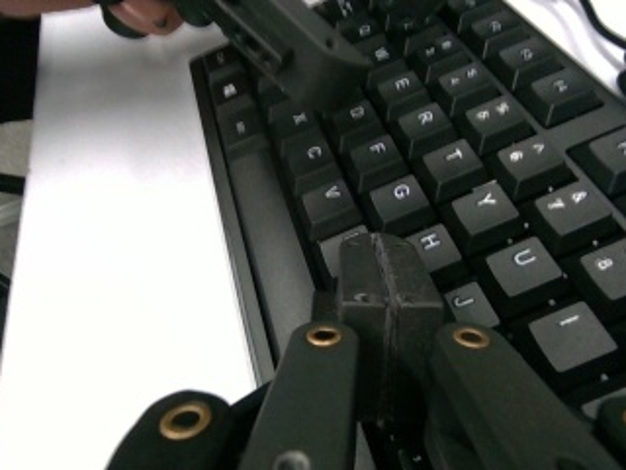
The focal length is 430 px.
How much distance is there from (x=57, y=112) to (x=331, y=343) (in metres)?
0.227

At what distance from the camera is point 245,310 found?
12.4 cm

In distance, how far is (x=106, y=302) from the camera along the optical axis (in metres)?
0.155

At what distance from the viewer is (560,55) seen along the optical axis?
0.457 ft

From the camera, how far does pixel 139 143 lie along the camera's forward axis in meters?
0.197

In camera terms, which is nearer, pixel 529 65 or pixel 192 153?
pixel 529 65

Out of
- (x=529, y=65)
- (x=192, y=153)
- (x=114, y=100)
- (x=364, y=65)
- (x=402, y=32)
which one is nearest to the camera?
(x=364, y=65)

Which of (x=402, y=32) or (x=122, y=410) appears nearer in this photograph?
(x=122, y=410)

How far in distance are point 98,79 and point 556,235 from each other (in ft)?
0.778

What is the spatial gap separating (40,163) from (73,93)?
50 millimetres

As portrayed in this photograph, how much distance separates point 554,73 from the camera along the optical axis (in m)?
0.136

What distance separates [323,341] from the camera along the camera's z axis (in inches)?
2.62

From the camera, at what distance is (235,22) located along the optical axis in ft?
0.385

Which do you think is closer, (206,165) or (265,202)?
(265,202)

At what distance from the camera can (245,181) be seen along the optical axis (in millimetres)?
146

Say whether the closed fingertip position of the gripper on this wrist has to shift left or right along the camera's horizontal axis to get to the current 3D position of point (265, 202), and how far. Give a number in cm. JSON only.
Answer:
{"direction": "left", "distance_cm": 2.9}

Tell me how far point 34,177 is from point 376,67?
166 millimetres

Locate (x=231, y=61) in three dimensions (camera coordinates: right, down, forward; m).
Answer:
(-0.035, -0.074, 0.183)

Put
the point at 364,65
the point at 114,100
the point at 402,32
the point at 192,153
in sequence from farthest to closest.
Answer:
1. the point at 114,100
2. the point at 192,153
3. the point at 402,32
4. the point at 364,65

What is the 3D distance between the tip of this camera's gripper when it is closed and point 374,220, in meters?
0.018

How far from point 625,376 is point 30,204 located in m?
0.225

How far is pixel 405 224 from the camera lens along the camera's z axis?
0.120m

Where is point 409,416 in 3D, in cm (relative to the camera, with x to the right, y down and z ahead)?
(1.7, 3.1, 7.2)

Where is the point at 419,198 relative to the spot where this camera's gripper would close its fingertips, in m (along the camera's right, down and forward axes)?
(0.017, -0.017, 0.009)

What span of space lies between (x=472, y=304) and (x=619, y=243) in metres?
0.038

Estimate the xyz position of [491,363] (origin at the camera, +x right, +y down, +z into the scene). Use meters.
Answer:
(0.026, 0.018, 0.060)

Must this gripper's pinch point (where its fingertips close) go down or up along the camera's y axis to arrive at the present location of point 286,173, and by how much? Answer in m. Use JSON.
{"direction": "up", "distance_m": 0.028}
